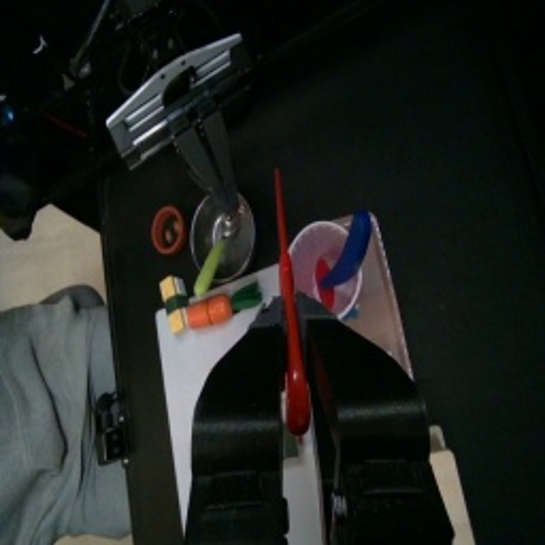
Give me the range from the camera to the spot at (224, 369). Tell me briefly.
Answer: Seen from the camera, the spot at (224, 369) lies at a depth of 8.7 centimetres.
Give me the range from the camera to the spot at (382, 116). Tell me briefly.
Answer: Seen from the camera, the spot at (382, 116) lies at a depth of 53.4 centimetres.
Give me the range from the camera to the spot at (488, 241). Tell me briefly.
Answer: Seen from the camera, the spot at (488, 241) lies at a depth of 46.7 centimetres.
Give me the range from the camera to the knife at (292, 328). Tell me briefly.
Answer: Seen from the camera, the knife at (292, 328) lies at a depth of 12.2 centimetres.
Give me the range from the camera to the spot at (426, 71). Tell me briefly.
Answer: Seen from the camera, the spot at (426, 71) lies at a depth of 51.8 centimetres.
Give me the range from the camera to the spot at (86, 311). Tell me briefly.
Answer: Seen from the camera, the spot at (86, 311) lies at a depth of 97.8 centimetres.
